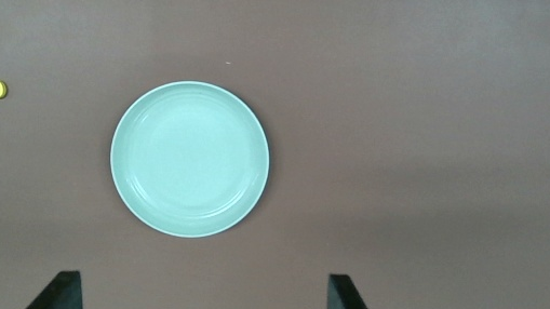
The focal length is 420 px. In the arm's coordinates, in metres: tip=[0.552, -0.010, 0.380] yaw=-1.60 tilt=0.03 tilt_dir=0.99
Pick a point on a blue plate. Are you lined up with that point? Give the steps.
Blue plate: at (188, 146)
Going straight down, the gripper lands at: (233, 149)
Error right in the image ≈ -0.057 m
Error up in the image ≈ 0.003 m
Image right, in the arm's axes = (cos(yaw), sin(yaw)) = (cos(-1.60), sin(-1.60)) = (-0.029, -1.000)
Image up, in the arm's axes = (-sin(yaw), cos(yaw)) = (1.000, -0.029)
Move = error right × image right + error up × image up = -0.057 × (-0.029, -1.000) + 0.003 × (1.000, -0.029) = (0.005, 0.057) m
New position = tip + move = (0.552, -0.010) + (0.005, 0.057) = (0.557, 0.047) m
Length of the move = √(0.005² + 0.057²) = 0.057 m
Lined up (within 0.02 m)? 0.057 ≥ 0.02, so no
